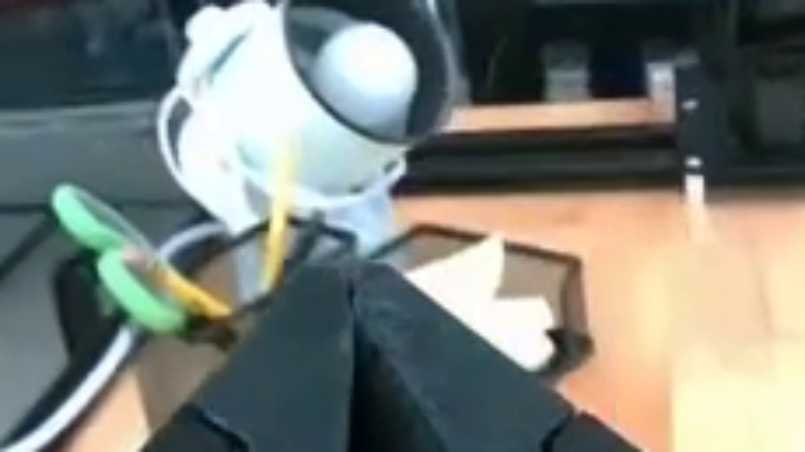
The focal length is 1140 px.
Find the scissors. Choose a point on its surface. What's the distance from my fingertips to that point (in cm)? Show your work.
Where the fingertips would meet: at (343, 315), depth ≈ 11.0 cm
Scissors: at (152, 296), depth ≈ 42.9 cm
Forward = object depth - fingertip depth = 42.9 - 11.0 = 31.9 cm
Right of the fingertips ≈ -4.3 cm
Down from the fingertips ≈ 4.8 cm
Total distance = sqrt(forward^2 + right^2 + down^2) = sqrt(31.9^2 + (-4.3)^2 + 4.8^2) = 32.5 cm
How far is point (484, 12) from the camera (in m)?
1.092
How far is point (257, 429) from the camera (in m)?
0.070
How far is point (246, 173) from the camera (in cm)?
62.0
